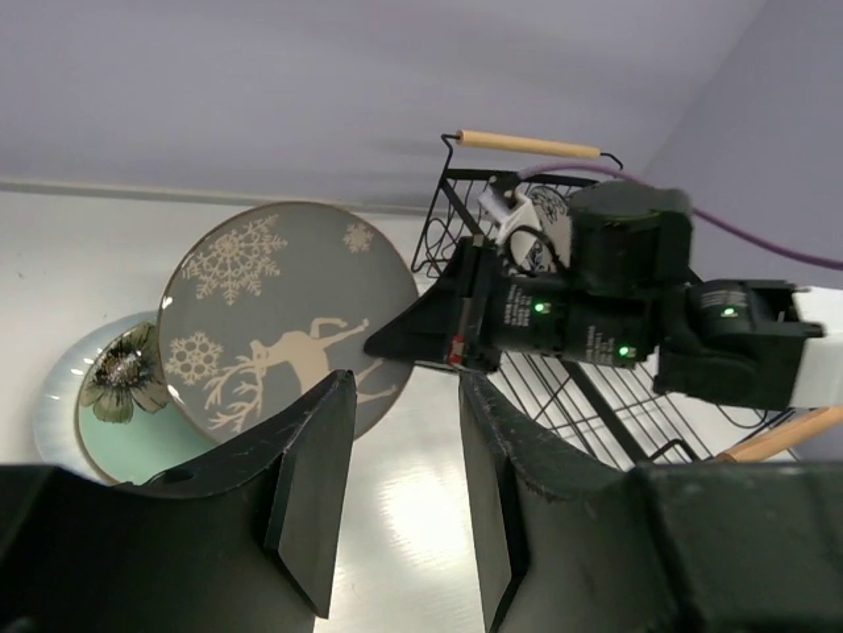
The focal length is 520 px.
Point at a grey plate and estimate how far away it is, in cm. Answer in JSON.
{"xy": [273, 303], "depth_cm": 40.5}
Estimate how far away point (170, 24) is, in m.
0.539
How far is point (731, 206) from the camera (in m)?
0.848
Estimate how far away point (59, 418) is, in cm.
38.5
